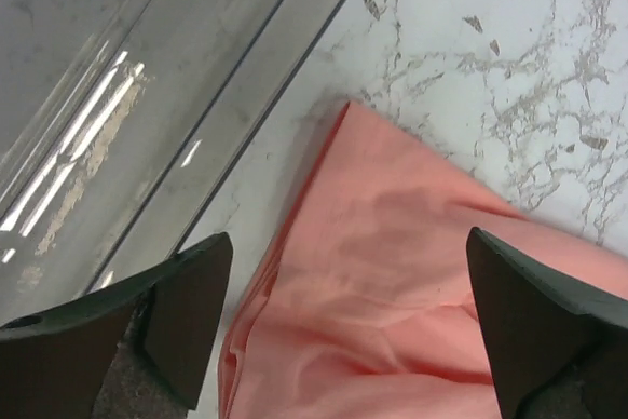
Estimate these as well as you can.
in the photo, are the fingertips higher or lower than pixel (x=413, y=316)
Higher.
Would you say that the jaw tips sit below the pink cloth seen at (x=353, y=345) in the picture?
No.
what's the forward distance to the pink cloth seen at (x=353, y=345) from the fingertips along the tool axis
0.5 cm.
